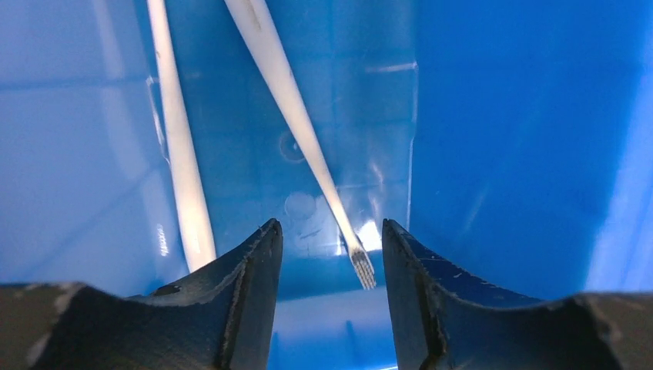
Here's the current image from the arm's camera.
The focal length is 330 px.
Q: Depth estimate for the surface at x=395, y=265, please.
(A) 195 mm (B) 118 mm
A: B
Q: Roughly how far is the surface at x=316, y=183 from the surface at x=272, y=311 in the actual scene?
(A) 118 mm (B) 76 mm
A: B
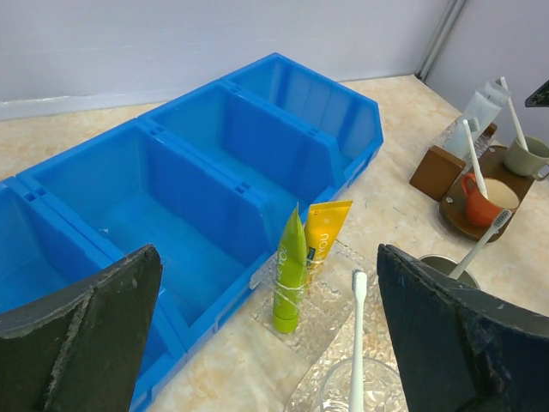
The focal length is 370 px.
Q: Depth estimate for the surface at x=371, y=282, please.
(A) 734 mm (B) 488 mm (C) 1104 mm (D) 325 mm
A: B
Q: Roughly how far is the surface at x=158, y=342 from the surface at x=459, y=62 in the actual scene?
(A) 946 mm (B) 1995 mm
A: A
